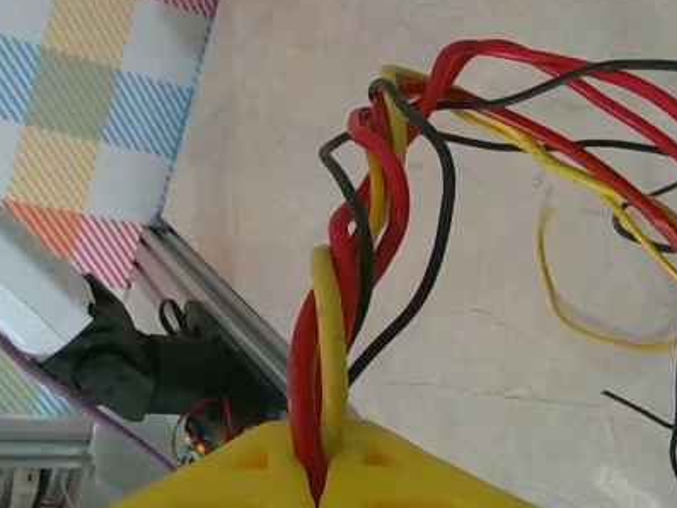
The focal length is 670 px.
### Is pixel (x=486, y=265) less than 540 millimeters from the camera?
yes

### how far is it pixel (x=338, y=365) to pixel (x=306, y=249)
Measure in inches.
roughly 15.9 inches

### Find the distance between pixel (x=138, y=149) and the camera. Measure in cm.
roughly 78.5 centimeters

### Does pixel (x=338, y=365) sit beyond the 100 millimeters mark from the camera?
no

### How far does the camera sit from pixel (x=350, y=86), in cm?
roughly 46.8 centimeters

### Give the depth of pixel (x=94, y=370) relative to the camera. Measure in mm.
roughly 465 millimeters

